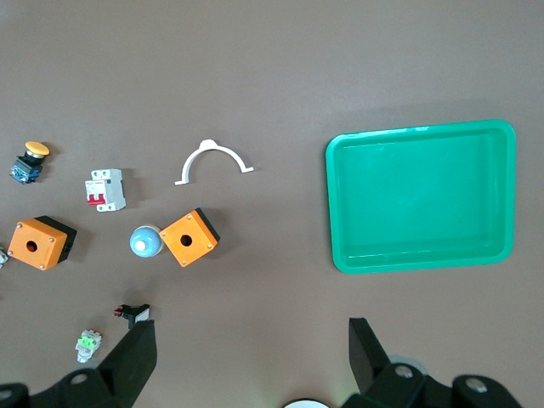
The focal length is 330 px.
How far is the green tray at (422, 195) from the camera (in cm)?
58.7
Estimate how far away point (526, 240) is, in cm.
62.5
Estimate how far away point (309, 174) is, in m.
0.627
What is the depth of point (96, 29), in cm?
60.3
